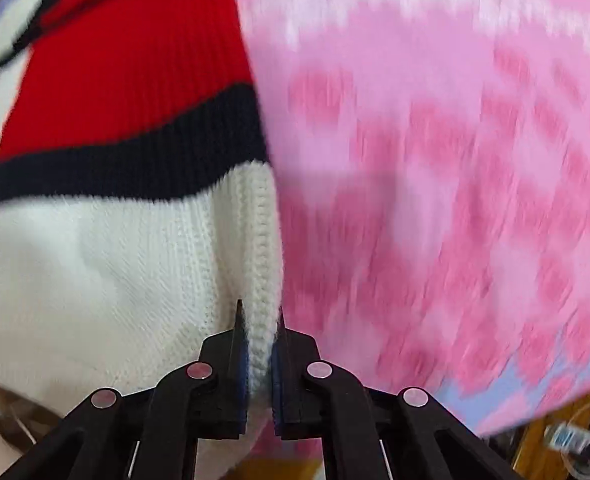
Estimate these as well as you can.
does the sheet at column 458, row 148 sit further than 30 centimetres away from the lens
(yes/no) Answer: no
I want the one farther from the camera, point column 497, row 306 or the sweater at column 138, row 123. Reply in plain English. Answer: Of point column 497, row 306 and the sweater at column 138, row 123, the camera is farther from the sweater at column 138, row 123.
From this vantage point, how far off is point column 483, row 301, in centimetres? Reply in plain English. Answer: The camera sees point column 483, row 301 at a depth of 12.4 centimetres.
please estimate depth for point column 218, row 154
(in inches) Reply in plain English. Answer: From the lens, point column 218, row 154 is about 5.4 inches away.
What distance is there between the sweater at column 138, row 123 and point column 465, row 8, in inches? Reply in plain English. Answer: Between the sweater at column 138, row 123 and point column 465, row 8, the distance is 9.3 inches.
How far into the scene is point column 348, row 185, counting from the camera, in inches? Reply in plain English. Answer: Point column 348, row 185 lies at roughly 5.4 inches from the camera.
